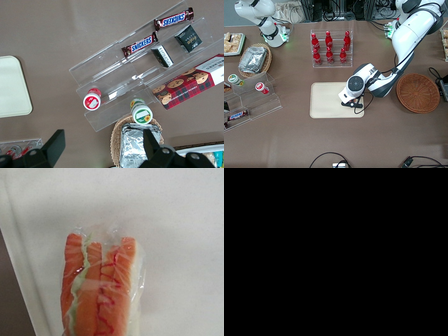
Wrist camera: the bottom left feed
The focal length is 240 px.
So how far is pixel (12, 312) from the sandwich near (98, 308) (inches)?
Answer: 6.7
So how far is pixel (176, 209) from pixel (196, 184) (inches)?
Answer: 1.1
So how far is pixel (144, 251) from pixel (106, 332) (inches)?
Answer: 5.1
So how far is pixel (80, 180) from pixel (4, 329) (inches)?
Answer: 7.1
What's the camera depth reading for the sandwich near (98, 308) (inches)?
Answer: 4.9
Can you tell how far pixel (4, 329) is from the camera (inches)?
Answer: 10.4
What distance is pixel (196, 184) from the camera at (inches)?
Answer: 8.4
What depth does the camera see pixel (106, 332) at (inches)?
Answer: 4.5
